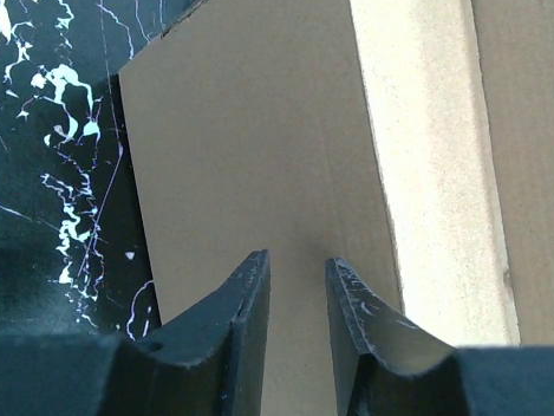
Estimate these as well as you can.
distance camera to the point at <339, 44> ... 145 mm
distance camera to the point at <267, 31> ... 170 mm
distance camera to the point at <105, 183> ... 264 mm
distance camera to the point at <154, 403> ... 45 mm
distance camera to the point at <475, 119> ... 173 mm
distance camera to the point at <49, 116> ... 246 mm
